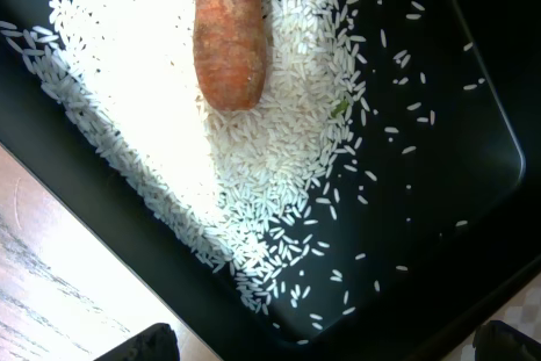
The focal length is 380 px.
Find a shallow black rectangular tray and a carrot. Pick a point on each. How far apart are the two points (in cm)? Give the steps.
Shallow black rectangular tray: pixel (511, 164), depth ≈ 20.5 cm
Carrot: pixel (230, 47), depth ≈ 13.1 cm
Gap in the image plane ≈ 13.9 cm
Depth gap = 20.5 − 13.1 = 7.4 cm
Distance = √(gap in the image plane² + depth gap²) = √(13.9² + 7.4²) = 15.7 cm
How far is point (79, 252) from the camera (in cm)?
16.8
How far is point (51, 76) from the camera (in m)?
0.14
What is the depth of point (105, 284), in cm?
17.4
